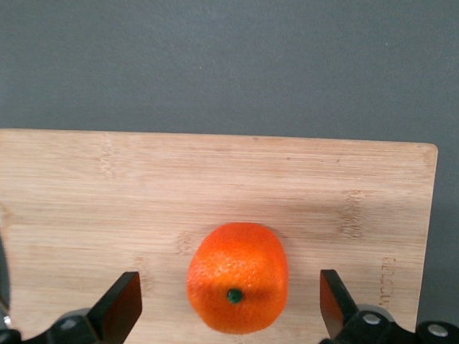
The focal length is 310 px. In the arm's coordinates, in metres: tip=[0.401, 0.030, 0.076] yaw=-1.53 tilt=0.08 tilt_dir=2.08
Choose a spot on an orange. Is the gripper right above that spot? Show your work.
Orange: pixel (238, 273)
Where the gripper would land: (234, 280)
Error right in the picture ~ 0.002 m
Error up in the picture ~ 0.004 m
Picture right, in the arm's axes = (cos(yaw), sin(yaw)) = (cos(-1.53), sin(-1.53)) = (0.041, -0.999)
Picture up, in the arm's axes = (-sin(yaw), cos(yaw)) = (0.999, 0.041)
Move = error right * picture right + error up * picture up = 0.002 * (0.041, -0.999) + 0.004 * (0.999, 0.041) = (0.004, -0.002) m
Goal = tip + move = (0.401, 0.030) + (0.004, -0.002) = (0.405, 0.028) m
Length of the move = sqrt(0.004**2 + (-0.002)**2) = 0.004 m
Lined up (within 0.02 m)? 0.004 < 0.02, so yes
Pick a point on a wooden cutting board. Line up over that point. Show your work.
Wooden cutting board: pixel (99, 204)
Where the gripper would land: (234, 280)
Error right in the picture ~ -0.111 m
Error up in the picture ~ 0.033 m
Picture right, in the arm's axes = (cos(yaw), sin(yaw)) = (cos(-1.53), sin(-1.53)) = (0.041, -0.999)
Picture up, in the arm's axes = (-sin(yaw), cos(yaw)) = (0.999, 0.041)
Move = error right * picture right + error up * picture up = -0.111 * (0.041, -0.999) + 0.033 * (0.999, 0.041) = (0.028, 0.112) m
Goal = tip + move = (0.401, 0.030) + (0.028, 0.112) = (0.429, 0.142) m
Length of the move = sqrt(0.028**2 + 0.112**2) = 0.115 m
Lined up to begin with (within 0.02 m)? 0.115 >= 0.02, so no
